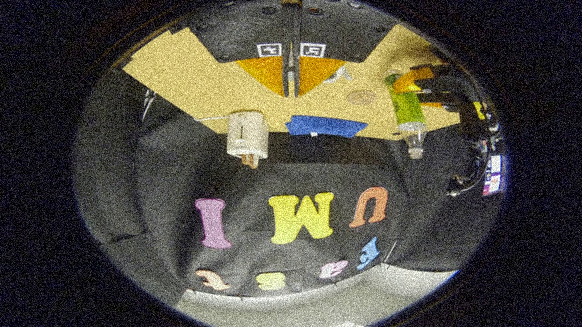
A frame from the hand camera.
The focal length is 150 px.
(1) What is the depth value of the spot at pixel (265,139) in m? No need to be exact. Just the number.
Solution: 0.59
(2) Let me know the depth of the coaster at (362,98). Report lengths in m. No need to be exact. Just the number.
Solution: 0.36
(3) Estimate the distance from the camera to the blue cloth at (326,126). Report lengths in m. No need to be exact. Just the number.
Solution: 0.60
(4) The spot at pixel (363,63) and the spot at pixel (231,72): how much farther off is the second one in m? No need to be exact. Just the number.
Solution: 0.04
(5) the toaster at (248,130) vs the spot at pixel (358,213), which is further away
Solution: spot at pixel (358,213)
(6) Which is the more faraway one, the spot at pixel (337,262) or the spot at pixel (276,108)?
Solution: spot at pixel (337,262)
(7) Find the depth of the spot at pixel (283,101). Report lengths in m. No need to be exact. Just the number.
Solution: 0.41
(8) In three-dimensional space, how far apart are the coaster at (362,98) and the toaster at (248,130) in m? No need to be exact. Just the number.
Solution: 0.38
